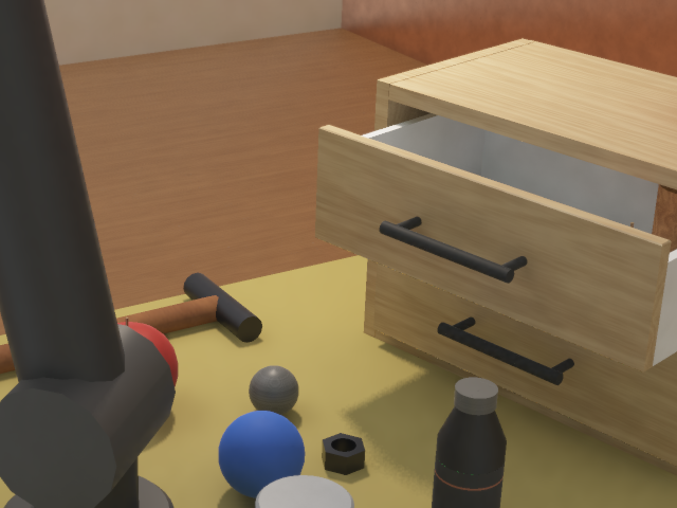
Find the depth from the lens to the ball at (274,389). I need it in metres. 1.158 metres.
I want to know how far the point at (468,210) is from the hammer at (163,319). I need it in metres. 0.359 metres.
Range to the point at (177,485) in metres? 1.081 metres.
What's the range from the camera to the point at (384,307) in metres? 1.286 metres.
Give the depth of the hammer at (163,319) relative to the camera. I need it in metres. 1.296 metres.
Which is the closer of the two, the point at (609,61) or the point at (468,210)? The point at (468,210).
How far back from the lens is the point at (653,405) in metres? 1.106 metres.
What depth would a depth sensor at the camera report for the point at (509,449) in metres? 1.150 metres.
